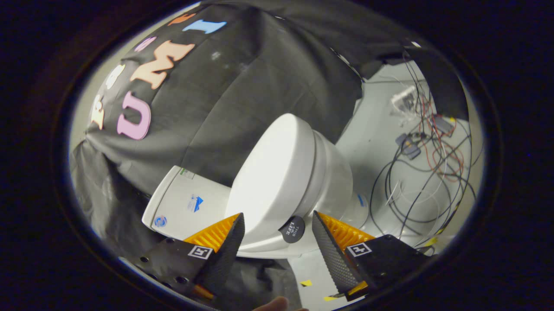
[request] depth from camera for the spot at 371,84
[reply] Depth: 0.671 m.
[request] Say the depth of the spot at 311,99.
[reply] I'd estimate 0.676 m.
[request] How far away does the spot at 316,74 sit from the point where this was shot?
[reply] Close to 0.616 m.
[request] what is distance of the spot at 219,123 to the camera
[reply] It's about 0.648 m away.
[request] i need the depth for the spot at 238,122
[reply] The spot at 238,122 sits about 0.669 m away.
